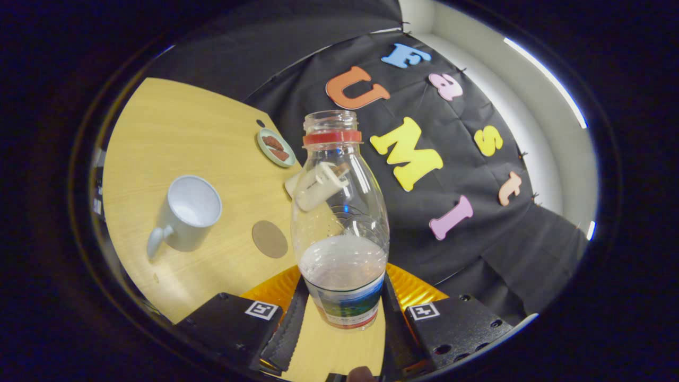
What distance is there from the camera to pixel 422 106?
781 mm

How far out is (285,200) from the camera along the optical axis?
1.694ft

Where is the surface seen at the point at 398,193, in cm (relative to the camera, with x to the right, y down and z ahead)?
(26.8, -2.5, 83.0)

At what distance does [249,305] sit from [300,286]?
47 millimetres

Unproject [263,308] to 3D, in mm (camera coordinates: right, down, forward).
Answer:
(-42, 66, 65)

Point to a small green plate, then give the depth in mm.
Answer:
(276, 147), 636 mm

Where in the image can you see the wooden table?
(175,132)

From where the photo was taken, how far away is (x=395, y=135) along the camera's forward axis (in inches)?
31.81

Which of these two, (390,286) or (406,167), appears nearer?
(390,286)

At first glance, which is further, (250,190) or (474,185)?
(474,185)

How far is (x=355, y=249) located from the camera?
0.09 meters

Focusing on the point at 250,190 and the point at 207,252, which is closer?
the point at 207,252

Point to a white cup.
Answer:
(188, 212)

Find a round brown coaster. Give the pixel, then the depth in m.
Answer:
(269, 238), 0.372 m

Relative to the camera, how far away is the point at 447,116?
0.78m

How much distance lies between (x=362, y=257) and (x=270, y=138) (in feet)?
2.32

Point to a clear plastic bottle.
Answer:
(339, 223)

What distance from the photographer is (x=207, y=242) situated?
232 millimetres

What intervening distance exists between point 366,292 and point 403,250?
33.90 inches

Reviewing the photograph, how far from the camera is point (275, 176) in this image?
55.6cm

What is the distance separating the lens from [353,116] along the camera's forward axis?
0.09 metres

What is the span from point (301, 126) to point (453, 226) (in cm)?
104.4
